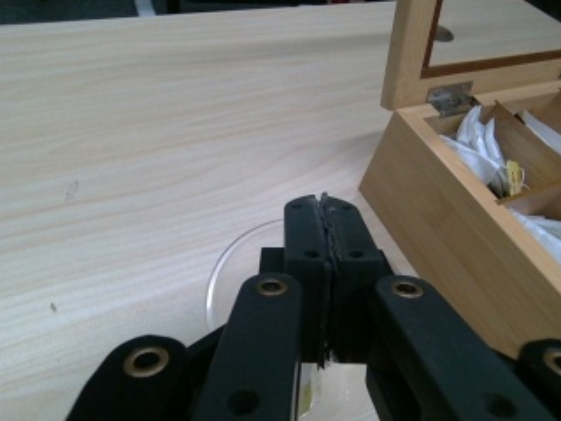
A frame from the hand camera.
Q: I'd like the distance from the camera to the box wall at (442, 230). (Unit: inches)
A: 8.6 inches
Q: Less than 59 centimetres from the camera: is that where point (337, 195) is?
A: yes
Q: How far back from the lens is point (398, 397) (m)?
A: 0.068 metres
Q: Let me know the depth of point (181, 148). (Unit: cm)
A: 28.6 centimetres
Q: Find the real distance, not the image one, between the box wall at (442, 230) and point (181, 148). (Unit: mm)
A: 190 millimetres
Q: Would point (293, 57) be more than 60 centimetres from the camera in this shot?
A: no
